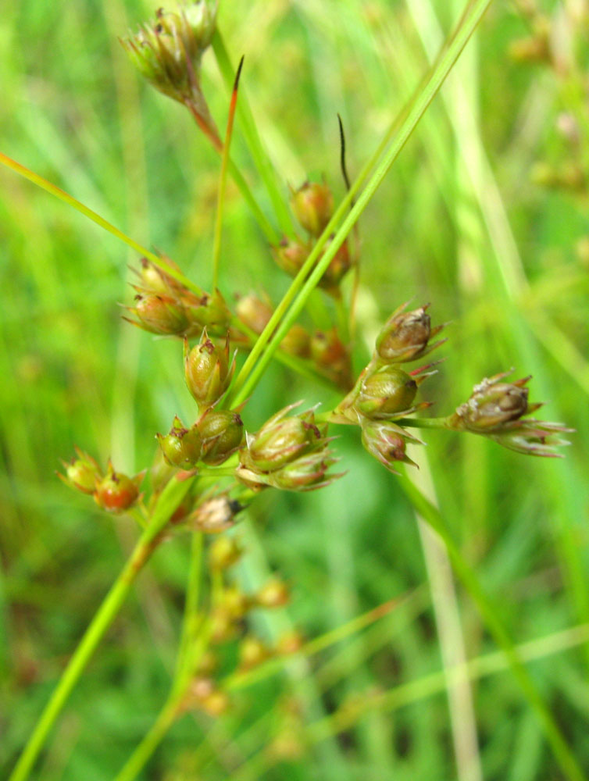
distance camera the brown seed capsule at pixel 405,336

0.047 m

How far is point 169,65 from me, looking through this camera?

0.053 m

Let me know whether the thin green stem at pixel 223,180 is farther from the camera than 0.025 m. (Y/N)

Y

